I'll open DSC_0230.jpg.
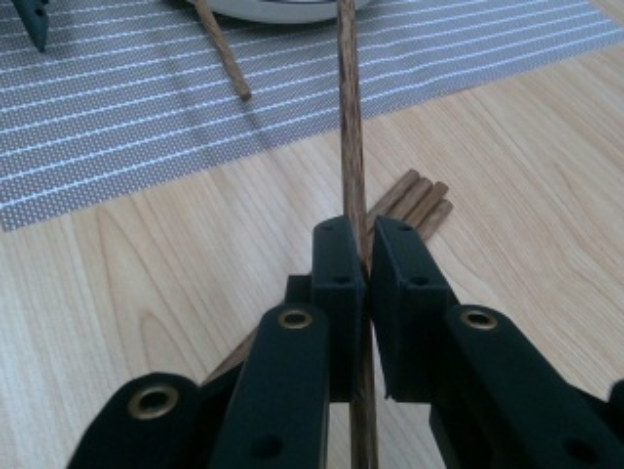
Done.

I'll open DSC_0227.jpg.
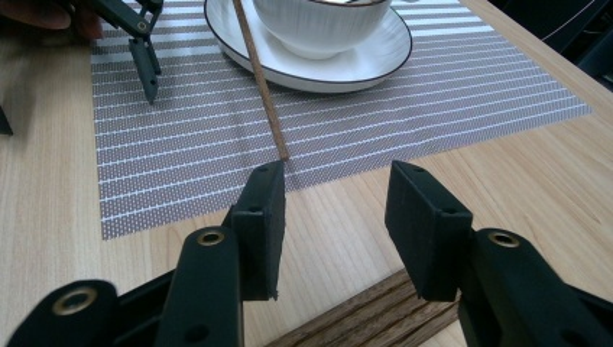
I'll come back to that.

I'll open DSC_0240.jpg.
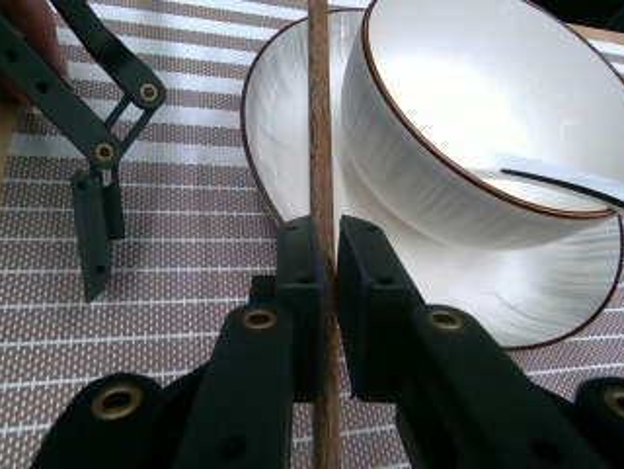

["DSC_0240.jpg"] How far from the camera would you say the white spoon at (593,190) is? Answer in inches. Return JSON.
{"estimate_in": 5.3}
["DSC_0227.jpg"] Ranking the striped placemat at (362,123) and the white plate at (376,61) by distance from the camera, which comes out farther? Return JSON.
{"estimate": "white plate"}
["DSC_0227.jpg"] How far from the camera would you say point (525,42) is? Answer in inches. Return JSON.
{"estimate_in": 15.4}
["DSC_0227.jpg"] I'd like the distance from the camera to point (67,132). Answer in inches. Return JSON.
{"estimate_in": 7.8}
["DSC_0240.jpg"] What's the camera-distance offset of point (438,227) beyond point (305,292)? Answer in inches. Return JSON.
{"estimate_in": 2.8}
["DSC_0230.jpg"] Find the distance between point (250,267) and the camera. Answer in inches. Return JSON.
{"estimate_in": 6.7}
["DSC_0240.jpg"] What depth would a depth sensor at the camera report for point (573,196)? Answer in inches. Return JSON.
{"estimate_in": 5.6}
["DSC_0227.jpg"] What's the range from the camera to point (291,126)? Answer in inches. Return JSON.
{"estimate_in": 9.2}
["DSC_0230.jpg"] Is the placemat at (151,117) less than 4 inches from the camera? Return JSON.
{"estimate": false}
